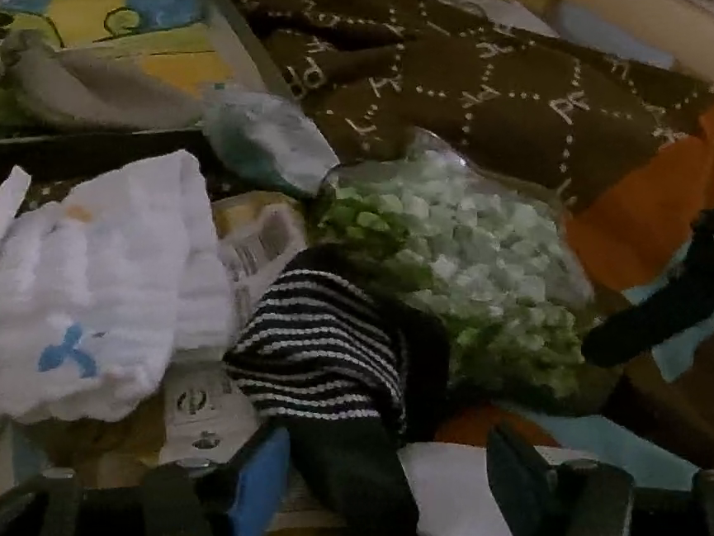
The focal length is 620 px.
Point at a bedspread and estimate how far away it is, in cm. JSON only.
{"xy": [532, 92], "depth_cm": 43.0}
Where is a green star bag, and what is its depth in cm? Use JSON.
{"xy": [466, 266], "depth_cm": 28.2}
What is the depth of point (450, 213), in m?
0.296
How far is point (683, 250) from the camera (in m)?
0.364
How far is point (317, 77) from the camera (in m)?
0.447
